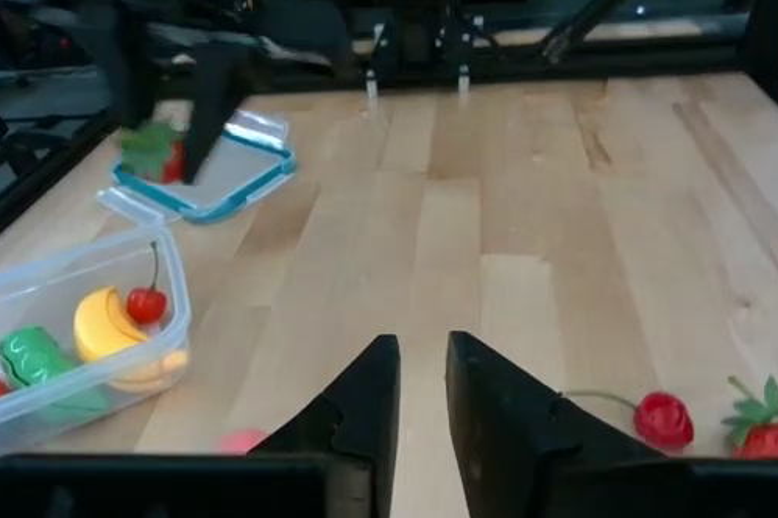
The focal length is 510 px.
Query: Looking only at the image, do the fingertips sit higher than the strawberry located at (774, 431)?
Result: Yes.
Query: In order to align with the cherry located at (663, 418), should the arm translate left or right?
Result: I'm going with right.
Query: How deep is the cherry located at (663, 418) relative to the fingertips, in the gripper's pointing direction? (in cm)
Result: 10.5 centimetres along the approach axis.
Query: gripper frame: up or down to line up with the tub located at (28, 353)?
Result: In the gripper's frame, pointing straight at the tub located at (28, 353) requires the gripper to move down.
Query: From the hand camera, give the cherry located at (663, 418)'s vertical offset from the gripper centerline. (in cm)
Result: A correction of 9.2 centimetres down.
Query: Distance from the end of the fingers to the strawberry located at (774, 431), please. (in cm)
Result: 20.1 centimetres away.
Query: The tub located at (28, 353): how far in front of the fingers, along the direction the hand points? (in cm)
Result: Still 16.3 centimetres.
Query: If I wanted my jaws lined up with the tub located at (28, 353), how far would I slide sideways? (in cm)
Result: 21.5 centimetres left to line up with the tub located at (28, 353).
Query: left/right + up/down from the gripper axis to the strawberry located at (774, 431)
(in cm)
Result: The alignment correction needed for the strawberry located at (774, 431) in the tool frame is 16.3 centimetres right and 8.4 centimetres down.
